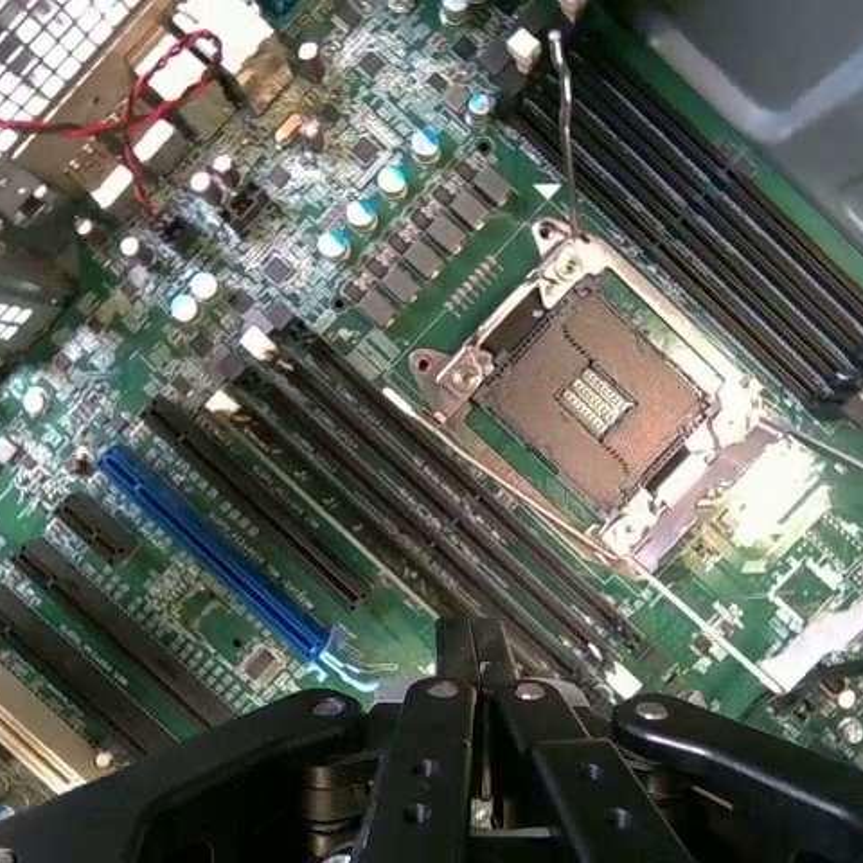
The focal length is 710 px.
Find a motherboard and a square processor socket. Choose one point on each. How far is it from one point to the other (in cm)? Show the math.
Motherboard: pixel (342, 403), depth ≈ 22.1 cm
Square processor socket: pixel (587, 391), depth ≈ 22.1 cm
Difference in the image plane ≈ 7.6 cm
Depth difference = 22.1 − 22.1 = 0.0 cm
Distance = √(difference in the image plane² + depth difference²) = √(7.6² + 0.0²) = 7.6 cm
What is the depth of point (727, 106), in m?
0.22
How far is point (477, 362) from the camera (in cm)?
22.0
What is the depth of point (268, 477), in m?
0.22
